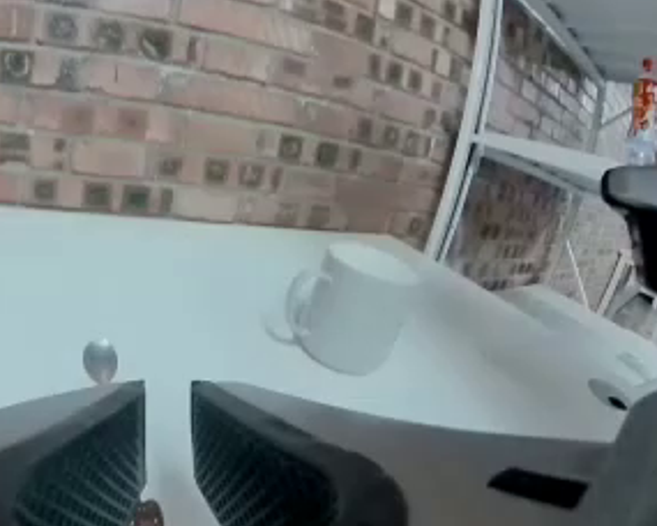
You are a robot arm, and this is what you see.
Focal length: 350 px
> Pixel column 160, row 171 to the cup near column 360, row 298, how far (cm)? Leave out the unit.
36.9
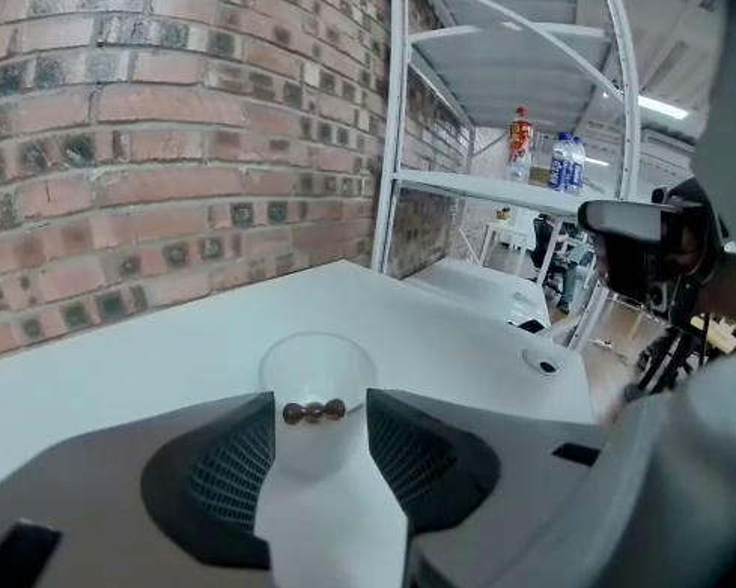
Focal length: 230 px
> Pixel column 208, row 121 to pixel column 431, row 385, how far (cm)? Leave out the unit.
50.7
